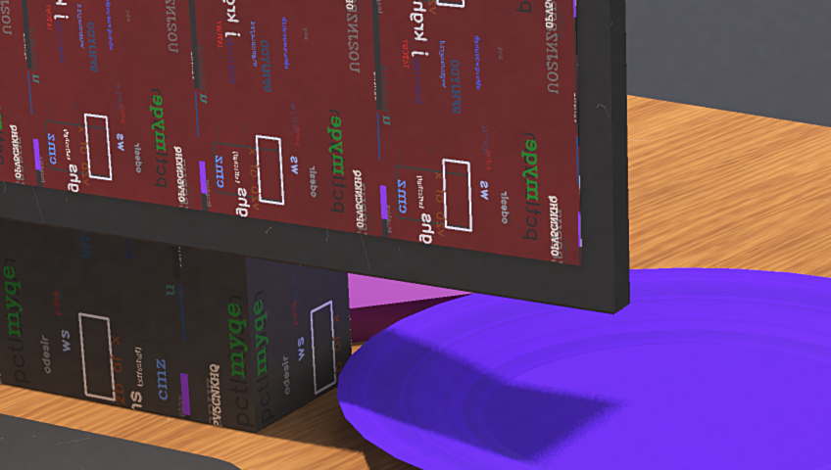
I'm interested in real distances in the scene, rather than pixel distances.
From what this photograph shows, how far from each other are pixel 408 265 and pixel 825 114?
325.0 cm

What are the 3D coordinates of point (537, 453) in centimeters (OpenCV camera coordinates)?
(4.0, 7.1, 84.6)

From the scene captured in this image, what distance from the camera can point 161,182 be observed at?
703 mm

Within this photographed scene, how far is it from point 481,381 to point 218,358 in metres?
0.094

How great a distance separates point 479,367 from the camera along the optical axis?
0.915m

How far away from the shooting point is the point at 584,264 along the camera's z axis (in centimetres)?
63.8

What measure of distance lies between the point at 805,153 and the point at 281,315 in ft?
1.281

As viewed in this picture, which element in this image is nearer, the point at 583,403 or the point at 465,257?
the point at 465,257

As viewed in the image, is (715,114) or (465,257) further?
(715,114)

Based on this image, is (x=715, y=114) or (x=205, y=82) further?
(x=715, y=114)

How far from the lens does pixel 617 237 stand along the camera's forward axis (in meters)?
0.633

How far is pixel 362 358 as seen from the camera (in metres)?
0.903

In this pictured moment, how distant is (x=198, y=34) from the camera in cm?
68.3

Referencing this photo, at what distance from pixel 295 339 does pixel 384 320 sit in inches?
3.15

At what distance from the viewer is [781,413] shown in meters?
0.872

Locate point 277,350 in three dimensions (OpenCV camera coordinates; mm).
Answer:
(-47, 39, 888)

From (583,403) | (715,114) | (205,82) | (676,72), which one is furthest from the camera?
(676,72)

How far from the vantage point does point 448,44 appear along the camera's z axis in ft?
2.104

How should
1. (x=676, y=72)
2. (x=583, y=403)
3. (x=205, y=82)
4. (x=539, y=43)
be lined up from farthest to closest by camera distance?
1. (x=676, y=72)
2. (x=583, y=403)
3. (x=205, y=82)
4. (x=539, y=43)

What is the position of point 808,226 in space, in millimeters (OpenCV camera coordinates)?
(165, -4, 1089)

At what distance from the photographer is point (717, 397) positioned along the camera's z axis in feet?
2.917

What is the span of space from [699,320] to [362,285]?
146 millimetres

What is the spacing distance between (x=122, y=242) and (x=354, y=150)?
0.243 meters
